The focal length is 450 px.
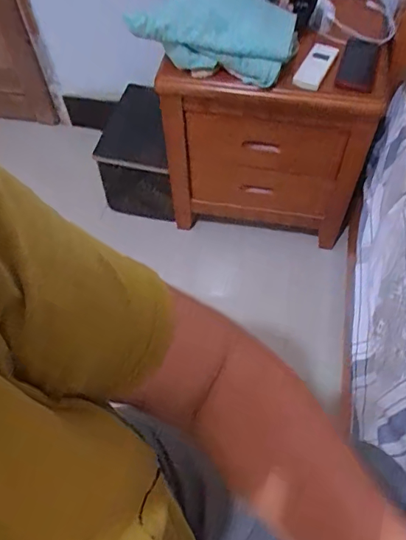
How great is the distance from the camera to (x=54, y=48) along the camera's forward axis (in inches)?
64.79

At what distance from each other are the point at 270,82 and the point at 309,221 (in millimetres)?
435

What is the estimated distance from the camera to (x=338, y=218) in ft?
3.993

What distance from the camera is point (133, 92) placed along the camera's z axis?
147.3 cm

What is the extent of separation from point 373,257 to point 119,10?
1044 millimetres

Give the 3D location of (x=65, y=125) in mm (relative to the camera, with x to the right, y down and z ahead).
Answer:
(-483, -507, 1641)

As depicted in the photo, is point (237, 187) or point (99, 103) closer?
point (237, 187)

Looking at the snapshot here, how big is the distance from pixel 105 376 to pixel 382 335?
675 mm

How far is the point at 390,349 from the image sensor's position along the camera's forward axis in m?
0.728

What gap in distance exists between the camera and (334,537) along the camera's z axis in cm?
22.7

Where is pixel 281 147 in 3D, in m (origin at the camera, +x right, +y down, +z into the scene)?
(0.188, -0.291, 1.088)

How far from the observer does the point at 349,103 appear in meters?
0.972

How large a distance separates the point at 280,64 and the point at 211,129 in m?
0.226

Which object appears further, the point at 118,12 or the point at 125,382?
the point at 118,12

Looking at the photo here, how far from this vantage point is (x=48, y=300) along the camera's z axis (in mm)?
213

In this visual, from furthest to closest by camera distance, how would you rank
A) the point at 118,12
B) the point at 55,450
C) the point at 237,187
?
1. the point at 118,12
2. the point at 237,187
3. the point at 55,450

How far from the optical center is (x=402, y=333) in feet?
2.309

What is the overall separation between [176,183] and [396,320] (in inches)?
29.31

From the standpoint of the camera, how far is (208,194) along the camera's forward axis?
4.182 ft

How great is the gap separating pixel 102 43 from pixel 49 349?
1507 millimetres

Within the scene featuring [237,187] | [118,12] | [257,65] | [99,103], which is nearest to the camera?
[257,65]

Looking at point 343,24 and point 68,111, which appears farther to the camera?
point 68,111

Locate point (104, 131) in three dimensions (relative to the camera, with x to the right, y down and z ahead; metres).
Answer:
(-0.342, -0.479, 1.608)
